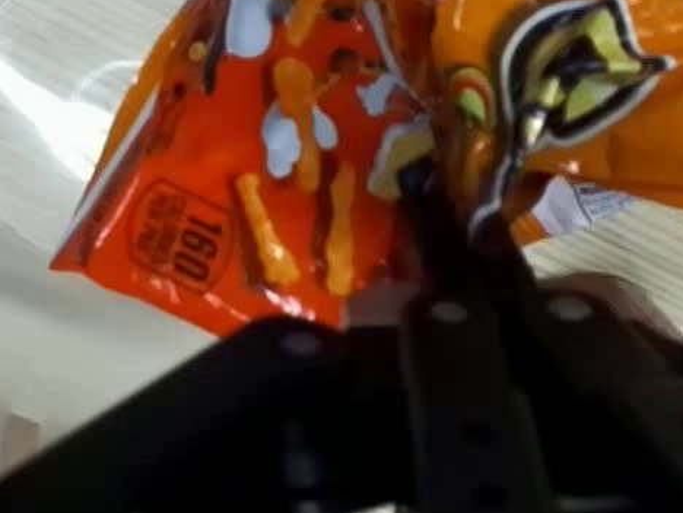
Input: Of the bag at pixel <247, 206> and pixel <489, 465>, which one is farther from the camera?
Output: the bag at pixel <247, 206>
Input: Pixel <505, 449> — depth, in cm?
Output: ~9.8 cm
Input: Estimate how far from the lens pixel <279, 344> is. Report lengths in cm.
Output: ~12.0 cm
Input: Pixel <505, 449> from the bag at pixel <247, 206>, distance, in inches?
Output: ~3.0 in
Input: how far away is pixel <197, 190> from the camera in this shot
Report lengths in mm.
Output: ~163 mm
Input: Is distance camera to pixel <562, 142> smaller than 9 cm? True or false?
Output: false
